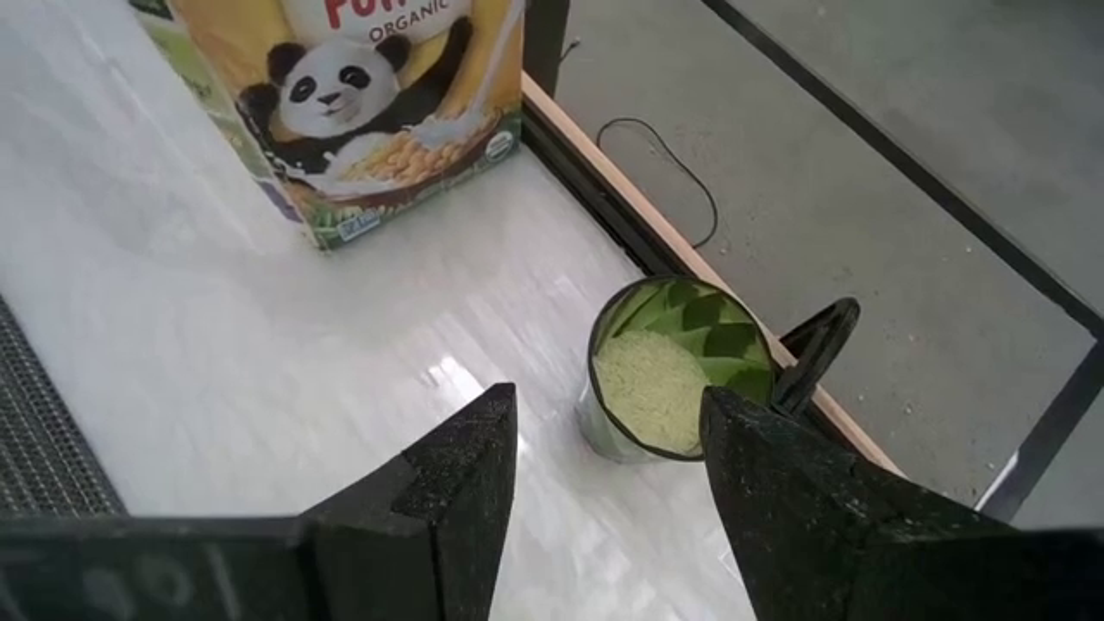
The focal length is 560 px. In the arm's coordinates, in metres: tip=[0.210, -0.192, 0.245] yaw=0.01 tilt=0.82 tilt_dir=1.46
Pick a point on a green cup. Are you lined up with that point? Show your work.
Green cup: at (671, 373)
Where the gripper would land if lowered vertically: (522, 529)
Error right in the picture: about 0.072 m
Error up in the picture: about 0.073 m
Picture right, in the arm's axes = (cos(yaw), sin(yaw)) = (cos(0.01), sin(0.01)) = (1.000, 0.010)
Picture up, in the arm's axes = (-sin(yaw), cos(yaw)) = (-0.010, 1.000)
Move = error right * picture right + error up * picture up = 0.072 * (1.000, 0.010) + 0.073 * (-0.010, 1.000) = (0.071, 0.074) m
Goal = tip + move = (0.210, -0.192) + (0.071, 0.074) = (0.281, -0.118) m
Length of the move = sqrt(0.071^2 + 0.074^2) = 0.103 m
Lined up (within 0.02 m)? 0.103 >= 0.02, so no
